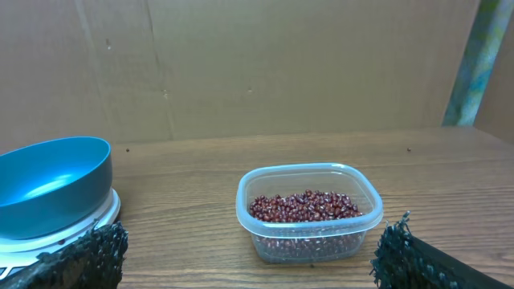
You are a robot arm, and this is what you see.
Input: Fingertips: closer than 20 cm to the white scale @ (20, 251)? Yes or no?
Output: No.
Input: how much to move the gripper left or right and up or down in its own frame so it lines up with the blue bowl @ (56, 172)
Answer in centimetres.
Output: Left 30.9 cm; down 13.6 cm.
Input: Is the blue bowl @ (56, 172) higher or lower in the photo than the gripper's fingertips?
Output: Higher.
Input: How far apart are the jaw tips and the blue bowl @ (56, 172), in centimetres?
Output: Around 43.3 cm.
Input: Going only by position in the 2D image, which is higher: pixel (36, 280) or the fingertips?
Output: The fingertips.
